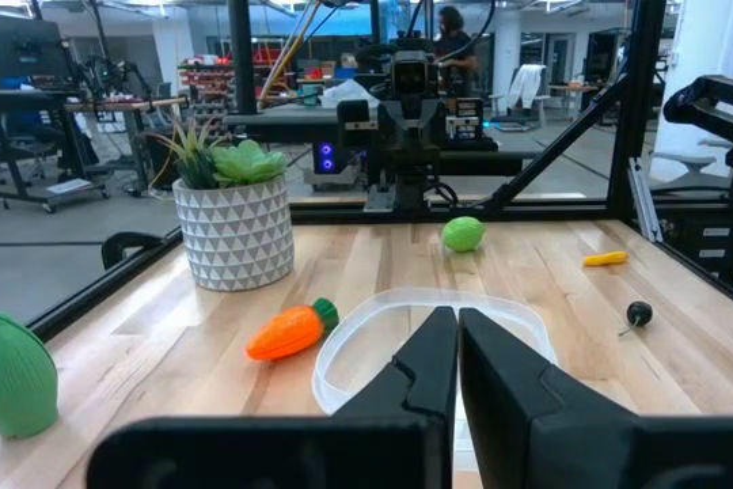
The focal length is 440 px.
What depth would a depth sensor at the camera report for the orange carrot at pixel column 299, row 326, in cm? Format: JSON
Answer:
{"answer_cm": 41.4}
Does the robot need to move its hand up or down, as its camera sees things, to point at the orange carrot at pixel column 299, row 326? Format: JSON
Answer:
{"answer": "down"}
Is the orange carrot at pixel column 299, row 326 rightward of where the gripper currently is? Format: JSON
Answer:
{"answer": false}
